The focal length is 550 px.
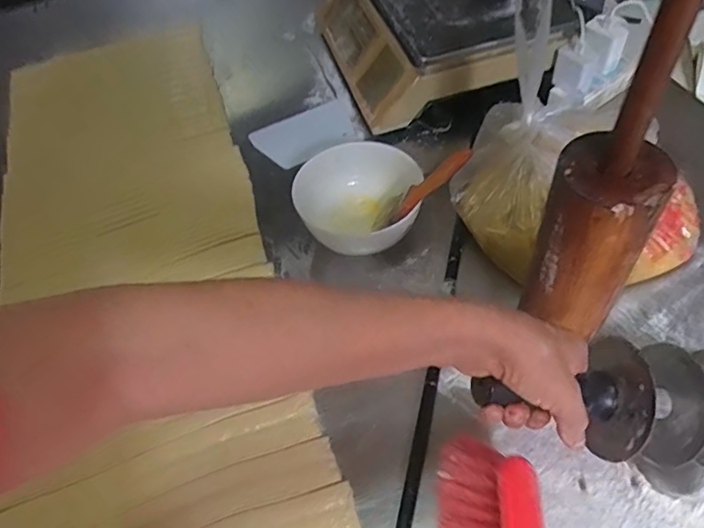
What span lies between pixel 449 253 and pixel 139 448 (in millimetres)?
392

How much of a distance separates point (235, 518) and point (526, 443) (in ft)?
0.905

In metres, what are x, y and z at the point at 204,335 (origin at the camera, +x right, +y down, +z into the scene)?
(-0.071, 0.035, 0.264)

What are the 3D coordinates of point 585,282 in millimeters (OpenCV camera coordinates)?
(190, 15, 444)

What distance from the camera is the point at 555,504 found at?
0.480m

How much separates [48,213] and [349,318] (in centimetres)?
103.0

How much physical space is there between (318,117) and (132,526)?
1.973 ft

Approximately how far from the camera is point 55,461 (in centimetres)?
24.0

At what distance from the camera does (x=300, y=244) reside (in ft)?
2.249

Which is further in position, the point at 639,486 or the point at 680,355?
the point at 639,486

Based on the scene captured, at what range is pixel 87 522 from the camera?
503 millimetres

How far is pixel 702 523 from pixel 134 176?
109.4cm

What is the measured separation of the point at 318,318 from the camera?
0.285 meters

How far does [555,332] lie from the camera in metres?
0.355

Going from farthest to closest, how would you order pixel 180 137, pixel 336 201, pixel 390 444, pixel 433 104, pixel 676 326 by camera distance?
1. pixel 180 137
2. pixel 433 104
3. pixel 336 201
4. pixel 676 326
5. pixel 390 444

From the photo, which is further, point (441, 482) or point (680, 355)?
point (441, 482)

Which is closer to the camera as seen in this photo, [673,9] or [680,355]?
[673,9]

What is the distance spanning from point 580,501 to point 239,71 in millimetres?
915

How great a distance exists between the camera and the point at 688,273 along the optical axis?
0.615 meters

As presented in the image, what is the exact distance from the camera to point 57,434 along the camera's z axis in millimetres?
237

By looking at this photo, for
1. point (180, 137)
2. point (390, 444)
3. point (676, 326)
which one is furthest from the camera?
point (180, 137)

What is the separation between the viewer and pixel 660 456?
1.283 ft

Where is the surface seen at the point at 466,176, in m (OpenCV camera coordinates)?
(0.135, -0.103, 0.645)
